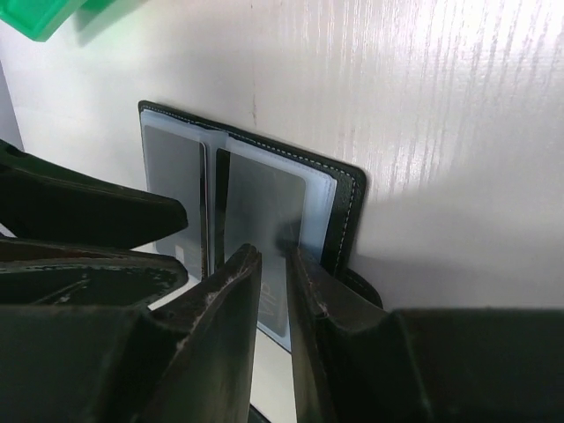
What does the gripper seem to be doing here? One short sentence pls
It seems to be reaching for or gripping a black-edged, wallet-like item on the table.
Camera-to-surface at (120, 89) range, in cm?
24.7 cm
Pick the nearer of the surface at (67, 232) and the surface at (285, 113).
the surface at (285, 113)
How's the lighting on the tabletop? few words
Dim, with soft reflections
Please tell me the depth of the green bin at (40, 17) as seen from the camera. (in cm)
22.9 cm
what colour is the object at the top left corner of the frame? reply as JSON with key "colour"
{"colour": "green"}
